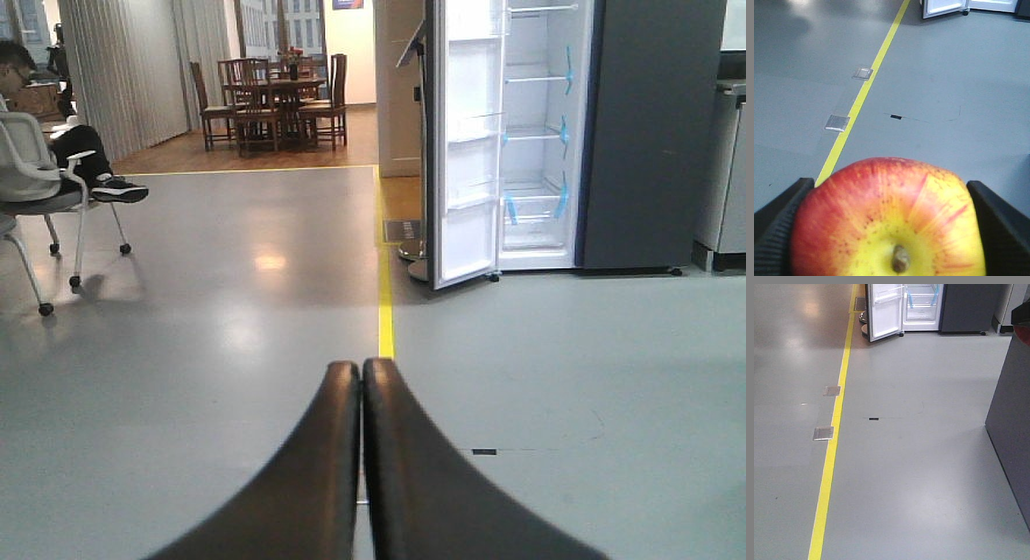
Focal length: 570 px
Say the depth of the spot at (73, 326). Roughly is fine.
about 2.4 m
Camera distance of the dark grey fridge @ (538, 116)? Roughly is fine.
about 2.9 m
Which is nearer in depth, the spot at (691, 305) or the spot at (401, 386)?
the spot at (401, 386)
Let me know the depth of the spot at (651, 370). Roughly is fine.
about 1.8 m
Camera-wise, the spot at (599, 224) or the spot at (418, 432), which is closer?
the spot at (418, 432)
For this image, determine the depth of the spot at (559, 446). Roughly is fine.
about 1.5 m
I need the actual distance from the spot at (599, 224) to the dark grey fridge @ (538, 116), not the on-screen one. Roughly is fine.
about 0.7 m
